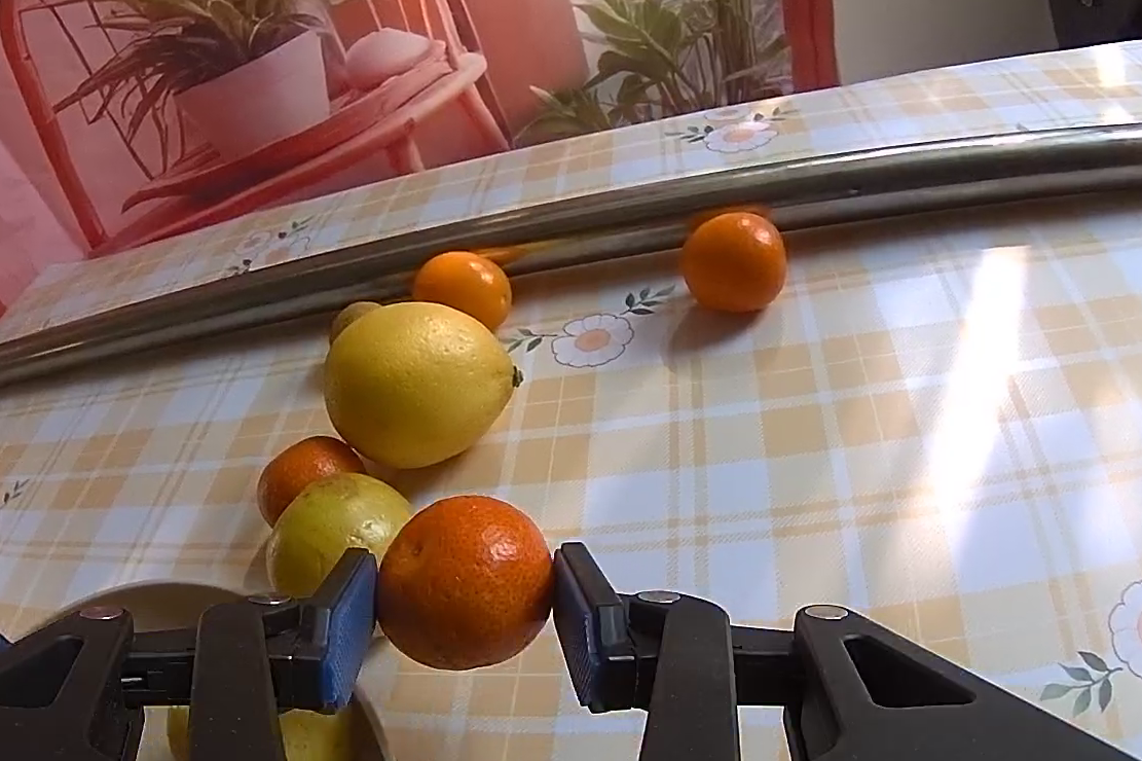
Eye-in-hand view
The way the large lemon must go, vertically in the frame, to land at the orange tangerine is down.
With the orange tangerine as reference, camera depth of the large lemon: farther.
